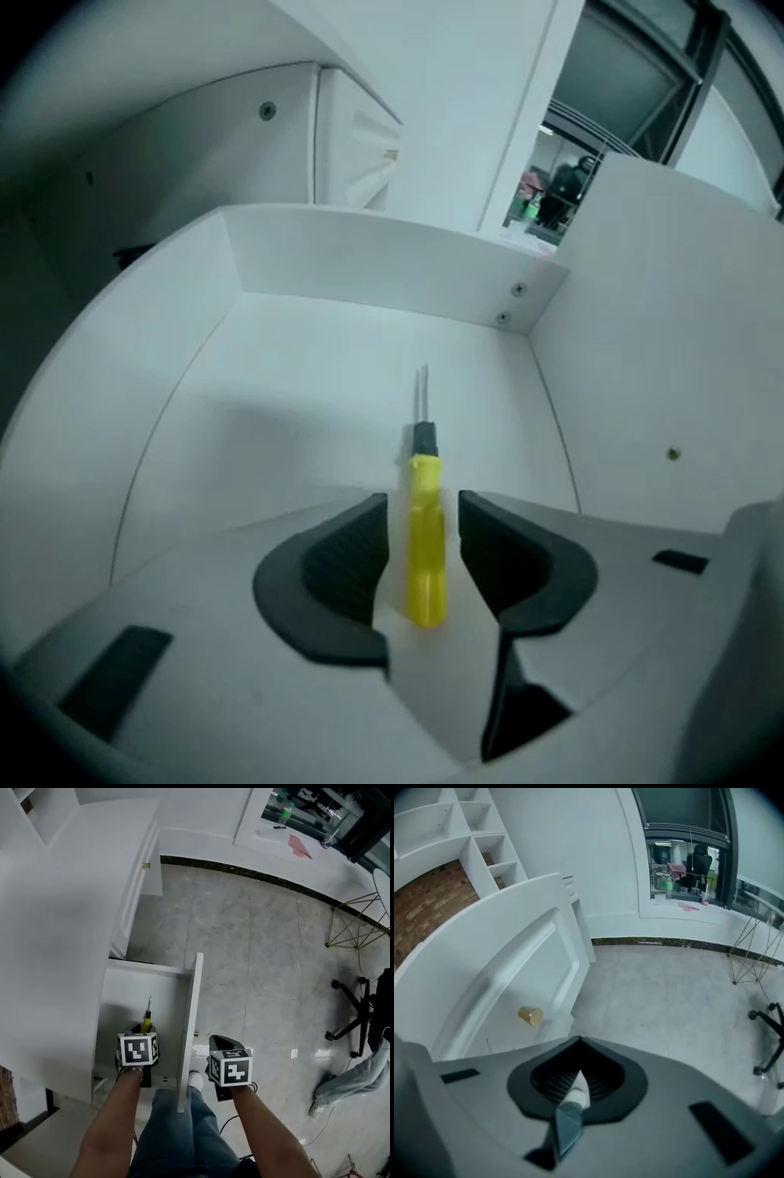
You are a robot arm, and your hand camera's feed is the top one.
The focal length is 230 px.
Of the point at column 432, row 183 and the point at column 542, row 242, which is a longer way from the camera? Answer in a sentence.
The point at column 542, row 242 lies farther out.

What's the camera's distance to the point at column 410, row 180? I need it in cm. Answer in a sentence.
The camera is 70.9 centimetres from the point at column 410, row 180.

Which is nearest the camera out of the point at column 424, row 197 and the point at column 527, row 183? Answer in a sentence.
The point at column 424, row 197 is in front.

